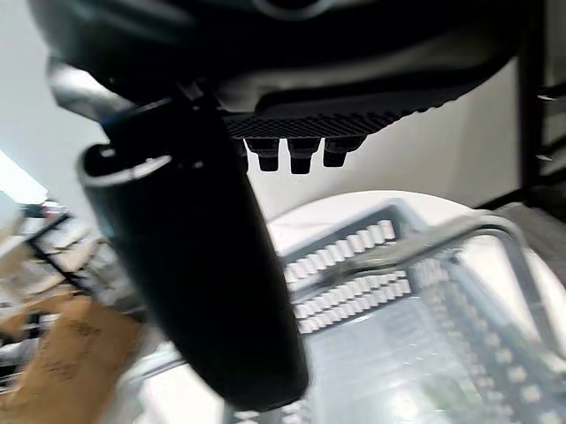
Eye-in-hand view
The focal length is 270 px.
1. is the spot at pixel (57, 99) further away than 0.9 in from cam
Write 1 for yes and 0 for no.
1
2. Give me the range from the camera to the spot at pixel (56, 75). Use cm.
around 5.0 cm
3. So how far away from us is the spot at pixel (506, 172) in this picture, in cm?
around 80.0 cm
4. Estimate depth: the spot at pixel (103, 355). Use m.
around 1.167 m
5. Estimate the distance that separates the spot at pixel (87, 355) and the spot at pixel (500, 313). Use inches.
around 56.1 in
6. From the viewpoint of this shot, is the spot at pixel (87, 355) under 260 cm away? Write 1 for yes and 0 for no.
1
